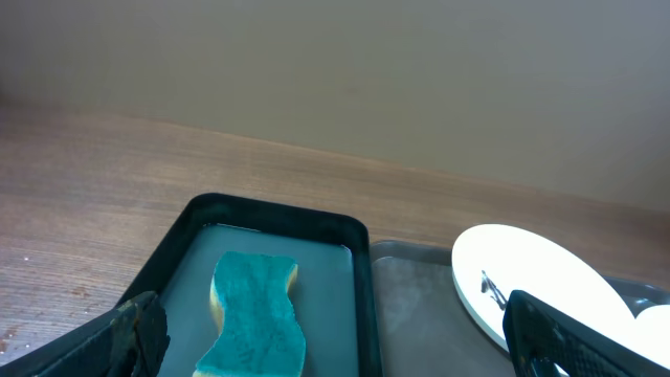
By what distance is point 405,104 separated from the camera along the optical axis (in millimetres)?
576

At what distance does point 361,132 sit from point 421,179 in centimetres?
13.3

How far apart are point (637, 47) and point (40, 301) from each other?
81.5 cm

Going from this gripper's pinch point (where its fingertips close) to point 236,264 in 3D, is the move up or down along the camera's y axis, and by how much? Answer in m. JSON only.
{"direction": "down", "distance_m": 0.031}

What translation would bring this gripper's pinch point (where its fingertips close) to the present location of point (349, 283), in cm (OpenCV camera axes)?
(1.4, 6.1, 24.7)

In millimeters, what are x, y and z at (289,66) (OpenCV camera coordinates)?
(-74, -197, 544)

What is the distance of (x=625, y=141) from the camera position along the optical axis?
61.2 cm

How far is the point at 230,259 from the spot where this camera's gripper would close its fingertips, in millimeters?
223

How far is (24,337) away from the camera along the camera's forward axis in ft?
0.779

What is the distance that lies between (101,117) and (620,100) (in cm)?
86.9

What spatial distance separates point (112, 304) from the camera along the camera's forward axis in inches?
10.78

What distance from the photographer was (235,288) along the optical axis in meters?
0.272

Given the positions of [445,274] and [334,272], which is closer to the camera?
[334,272]

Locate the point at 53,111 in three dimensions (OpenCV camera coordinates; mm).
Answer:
(-448, -123, 534)

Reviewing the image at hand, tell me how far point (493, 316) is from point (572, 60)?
0.452 meters

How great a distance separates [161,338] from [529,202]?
0.641 metres

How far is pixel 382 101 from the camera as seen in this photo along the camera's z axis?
574 millimetres

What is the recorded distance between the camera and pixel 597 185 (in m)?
0.661

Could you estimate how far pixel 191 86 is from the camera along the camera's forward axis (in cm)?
55.8

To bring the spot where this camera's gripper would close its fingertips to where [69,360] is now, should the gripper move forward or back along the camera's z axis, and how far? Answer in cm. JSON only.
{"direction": "back", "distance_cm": 3.0}

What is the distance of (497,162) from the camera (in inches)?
25.01

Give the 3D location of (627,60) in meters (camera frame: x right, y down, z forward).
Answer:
(0.468, -0.207, 0.539)

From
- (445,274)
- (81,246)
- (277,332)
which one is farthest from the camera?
(445,274)

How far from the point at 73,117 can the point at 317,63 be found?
395 millimetres

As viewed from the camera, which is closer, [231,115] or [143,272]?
[143,272]

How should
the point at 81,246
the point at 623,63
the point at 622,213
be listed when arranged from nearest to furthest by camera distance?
the point at 81,246 < the point at 623,63 < the point at 622,213
